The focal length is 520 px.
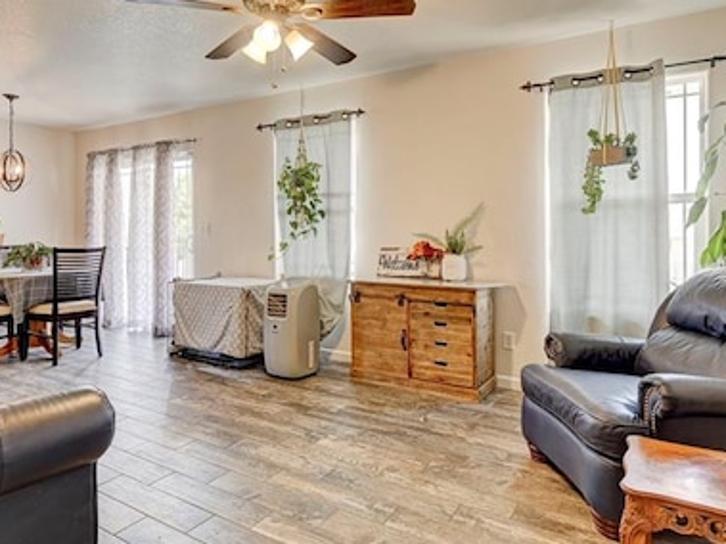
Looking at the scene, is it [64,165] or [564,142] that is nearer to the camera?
[564,142]

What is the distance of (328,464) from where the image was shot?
2.68m

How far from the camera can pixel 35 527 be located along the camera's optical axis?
1.43m

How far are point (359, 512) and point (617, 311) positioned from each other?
2323mm

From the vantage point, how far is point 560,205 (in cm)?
378

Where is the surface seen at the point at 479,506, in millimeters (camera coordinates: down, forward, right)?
(1017, 2287, 501)

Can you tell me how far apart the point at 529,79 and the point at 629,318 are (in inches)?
72.8

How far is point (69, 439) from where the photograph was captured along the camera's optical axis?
144 cm

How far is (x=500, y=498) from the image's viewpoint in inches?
92.7

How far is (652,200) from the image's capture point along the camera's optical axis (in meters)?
3.48

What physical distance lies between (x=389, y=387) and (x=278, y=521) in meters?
1.94

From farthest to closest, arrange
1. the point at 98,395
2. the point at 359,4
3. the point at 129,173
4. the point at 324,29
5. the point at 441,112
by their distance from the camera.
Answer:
the point at 129,173, the point at 441,112, the point at 324,29, the point at 359,4, the point at 98,395

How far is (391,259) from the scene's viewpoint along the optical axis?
14.4 feet

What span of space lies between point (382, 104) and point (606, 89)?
69.4 inches

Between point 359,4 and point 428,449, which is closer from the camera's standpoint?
point 359,4

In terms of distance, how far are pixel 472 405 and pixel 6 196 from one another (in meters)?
6.04

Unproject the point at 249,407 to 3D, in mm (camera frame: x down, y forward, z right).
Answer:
(928, 3554, -786)

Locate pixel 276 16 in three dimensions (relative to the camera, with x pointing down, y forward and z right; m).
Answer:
(-1.22, 2.47, -0.42)

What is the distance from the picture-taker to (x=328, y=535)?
204 cm

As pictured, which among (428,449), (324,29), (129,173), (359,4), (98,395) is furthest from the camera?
(129,173)

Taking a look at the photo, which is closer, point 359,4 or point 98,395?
point 98,395

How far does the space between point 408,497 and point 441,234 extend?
238cm

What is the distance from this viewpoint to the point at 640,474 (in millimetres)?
1595
